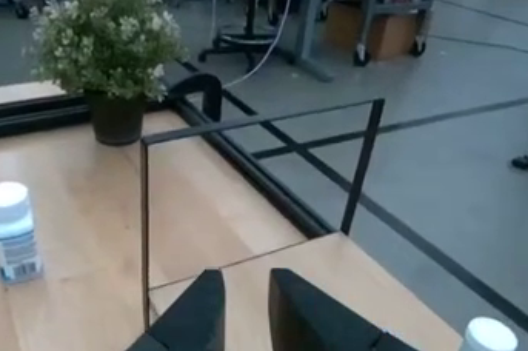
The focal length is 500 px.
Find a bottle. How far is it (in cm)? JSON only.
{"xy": [6, 194], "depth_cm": 42.9}
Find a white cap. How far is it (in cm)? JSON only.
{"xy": [490, 336], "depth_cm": 28.8}
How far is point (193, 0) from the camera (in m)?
4.615
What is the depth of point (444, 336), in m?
0.367
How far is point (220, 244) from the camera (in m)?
0.516
